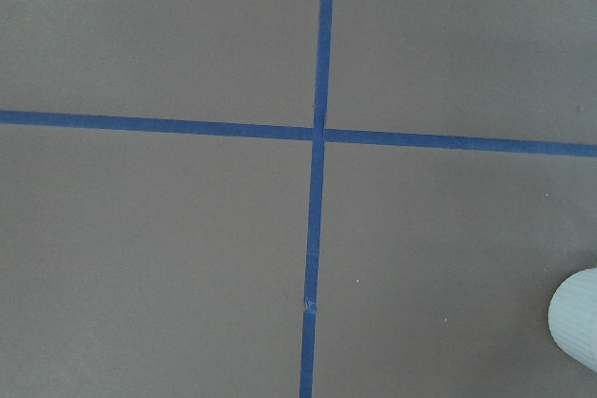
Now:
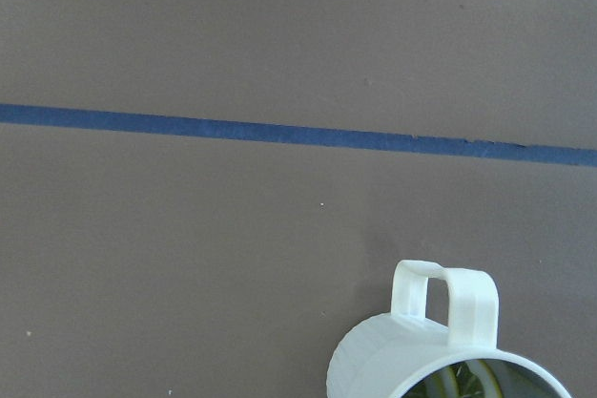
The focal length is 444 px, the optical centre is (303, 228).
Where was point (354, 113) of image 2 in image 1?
[570, 130]
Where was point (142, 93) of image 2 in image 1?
[429, 120]
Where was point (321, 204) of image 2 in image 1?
[547, 195]
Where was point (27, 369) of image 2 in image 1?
[356, 304]
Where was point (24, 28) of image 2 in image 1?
[352, 77]
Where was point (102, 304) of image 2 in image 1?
[403, 262]
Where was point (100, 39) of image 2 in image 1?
[401, 84]
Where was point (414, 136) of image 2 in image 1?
out of view
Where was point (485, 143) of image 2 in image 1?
out of view
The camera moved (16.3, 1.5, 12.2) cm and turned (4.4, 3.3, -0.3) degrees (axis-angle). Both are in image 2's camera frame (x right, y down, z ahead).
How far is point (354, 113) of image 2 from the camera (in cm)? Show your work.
In image 1: (570, 130)
Lens distortion: small
With the camera's turn undone = (570, 130) rotated by (-4.4, -3.3, 0.3) degrees = (533, 169)
Shift in x = 533 − 354 = 179 px
Pixels from centre = 533 − 303 = 230 px
Depth = (focal length × move right − pixels from centre × move ahead) ÷ shift = (444 × 16.3 − 230 × 12.2) ÷ 179 = (7237.2 − 2806) ÷ 179 = 4431.2 ÷ 179 = 24.8 cm
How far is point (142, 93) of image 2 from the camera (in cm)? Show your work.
In image 1: (429, 120)
Lens distortion: small
With the camera's turn undone = (429, 120) rotated by (-4.4, -3.3, 0.3) degrees = (401, 157)
Shift in x = 401 − 142 = 259 px
Pixels from centre = 401 − 303 = 98 px
Depth = (focal length × move right − pixels from centre × move ahead) ÷ shift = (444 × 16.3 − 98 × 12.2) ÷ 259 = (7237.2 − 1195.6) ÷ 259 = 6041.6 ÷ 259 = 23.3 cm
